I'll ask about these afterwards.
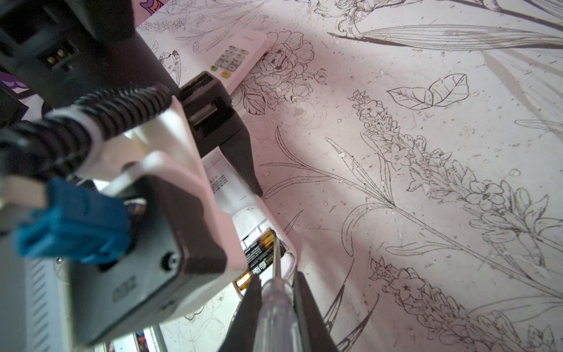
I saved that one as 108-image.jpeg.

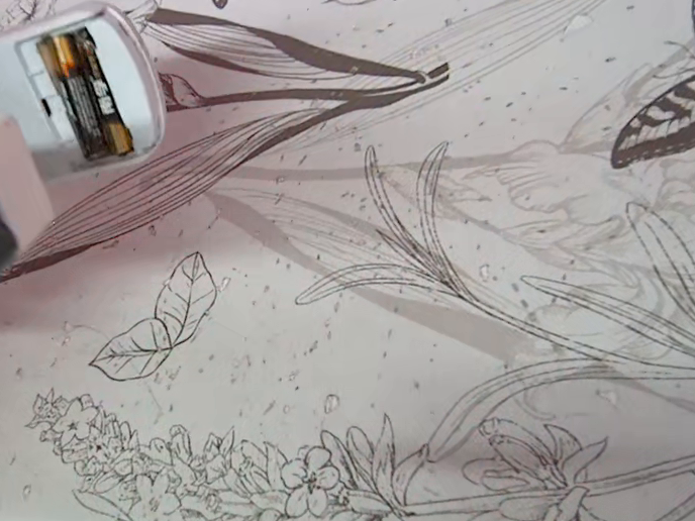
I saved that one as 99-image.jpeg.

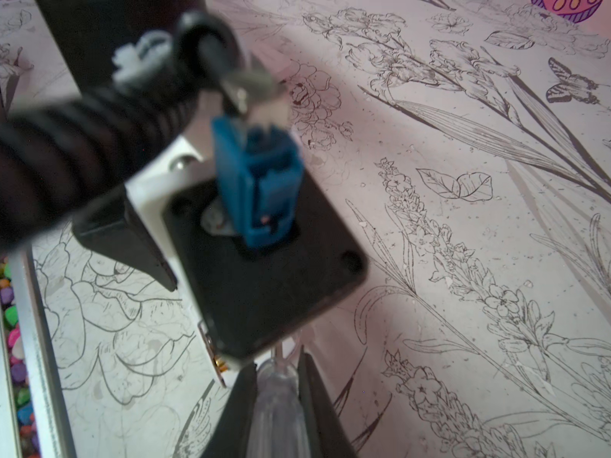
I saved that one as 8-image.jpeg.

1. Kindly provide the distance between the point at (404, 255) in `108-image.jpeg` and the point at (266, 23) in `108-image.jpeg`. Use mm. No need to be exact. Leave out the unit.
331
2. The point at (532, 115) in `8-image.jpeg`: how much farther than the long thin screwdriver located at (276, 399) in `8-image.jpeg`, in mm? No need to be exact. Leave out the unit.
230
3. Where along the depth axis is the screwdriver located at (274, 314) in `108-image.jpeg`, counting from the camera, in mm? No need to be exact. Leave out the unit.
68
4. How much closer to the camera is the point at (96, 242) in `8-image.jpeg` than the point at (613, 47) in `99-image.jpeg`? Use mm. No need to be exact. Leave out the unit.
188
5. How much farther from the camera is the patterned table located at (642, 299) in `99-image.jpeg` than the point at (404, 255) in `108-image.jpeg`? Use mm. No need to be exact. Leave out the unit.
90
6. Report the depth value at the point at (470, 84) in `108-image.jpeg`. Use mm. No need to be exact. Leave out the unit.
179
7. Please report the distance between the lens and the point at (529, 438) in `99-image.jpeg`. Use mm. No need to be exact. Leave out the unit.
223
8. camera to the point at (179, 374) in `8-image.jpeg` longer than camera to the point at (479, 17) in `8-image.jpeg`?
no
